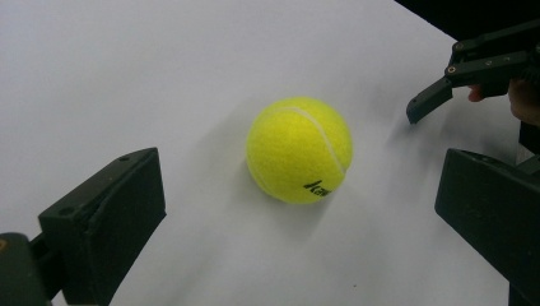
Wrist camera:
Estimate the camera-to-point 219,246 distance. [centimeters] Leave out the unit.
16.9
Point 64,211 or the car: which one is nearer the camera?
Not in view
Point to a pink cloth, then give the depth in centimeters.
Not in frame
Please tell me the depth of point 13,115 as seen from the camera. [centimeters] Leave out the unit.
17.2
